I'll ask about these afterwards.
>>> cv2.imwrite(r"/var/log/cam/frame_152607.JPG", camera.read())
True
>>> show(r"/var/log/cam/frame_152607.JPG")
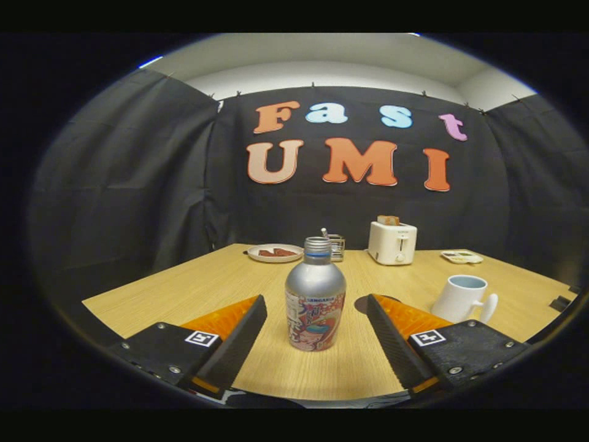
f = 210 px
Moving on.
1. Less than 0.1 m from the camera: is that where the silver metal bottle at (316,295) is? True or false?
False
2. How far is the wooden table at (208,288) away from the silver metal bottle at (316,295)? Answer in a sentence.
In the real scene, the wooden table at (208,288) and the silver metal bottle at (316,295) are separated by 0.284 m, point to point.
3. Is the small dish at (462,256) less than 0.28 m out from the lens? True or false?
False
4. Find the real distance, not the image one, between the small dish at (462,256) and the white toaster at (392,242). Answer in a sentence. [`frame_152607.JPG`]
Going straight from the small dish at (462,256) to the white toaster at (392,242) covers 0.304 m.
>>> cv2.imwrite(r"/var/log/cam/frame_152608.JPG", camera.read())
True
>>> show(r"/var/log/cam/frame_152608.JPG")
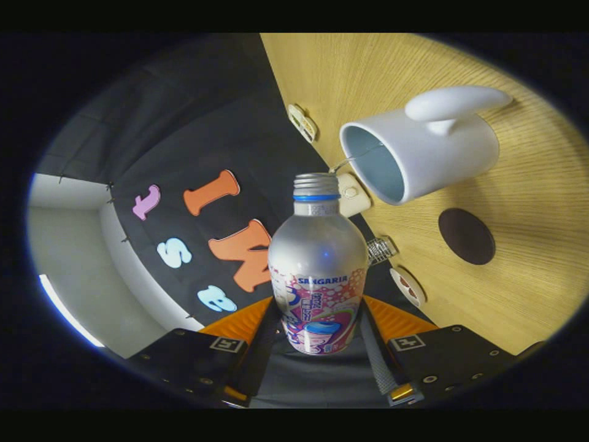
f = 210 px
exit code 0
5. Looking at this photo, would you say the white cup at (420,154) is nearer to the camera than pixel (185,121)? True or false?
True
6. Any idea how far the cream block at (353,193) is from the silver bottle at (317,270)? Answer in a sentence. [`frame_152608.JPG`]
The Euclidean distance from the cream block at (353,193) to the silver bottle at (317,270) measures 0.352 m.
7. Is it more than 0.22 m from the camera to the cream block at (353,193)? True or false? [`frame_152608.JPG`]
True
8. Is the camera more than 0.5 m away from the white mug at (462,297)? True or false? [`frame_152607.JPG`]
False
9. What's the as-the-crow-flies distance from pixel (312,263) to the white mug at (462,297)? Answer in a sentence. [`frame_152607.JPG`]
distance from pixel (312,263) to the white mug at (462,297) is roughly 0.224 m
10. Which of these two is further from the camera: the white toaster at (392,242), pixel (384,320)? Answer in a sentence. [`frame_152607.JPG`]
Comparing the white toaster at (392,242) with pixel (384,320), the object at greater depth is the white toaster at (392,242).
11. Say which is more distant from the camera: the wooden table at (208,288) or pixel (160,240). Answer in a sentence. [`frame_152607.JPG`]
Of the wooden table at (208,288) and pixel (160,240), the one with the larger depth is pixel (160,240).
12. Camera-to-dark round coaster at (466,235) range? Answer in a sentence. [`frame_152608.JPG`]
The dark round coaster at (466,235) has a depth from the camera of 0.166 m.
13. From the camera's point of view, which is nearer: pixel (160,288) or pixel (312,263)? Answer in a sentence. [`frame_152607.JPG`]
Checking pixel (160,288) against pixel (312,263), the one with less depth is pixel (312,263).
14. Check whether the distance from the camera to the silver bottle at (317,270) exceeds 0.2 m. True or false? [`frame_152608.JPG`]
False
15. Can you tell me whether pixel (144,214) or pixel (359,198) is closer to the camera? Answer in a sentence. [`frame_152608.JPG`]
Between pixel (144,214) and pixel (359,198), the one that comes first in depth is pixel (359,198).
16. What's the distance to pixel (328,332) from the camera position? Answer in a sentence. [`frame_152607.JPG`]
The depth of pixel (328,332) is 0.169 m.
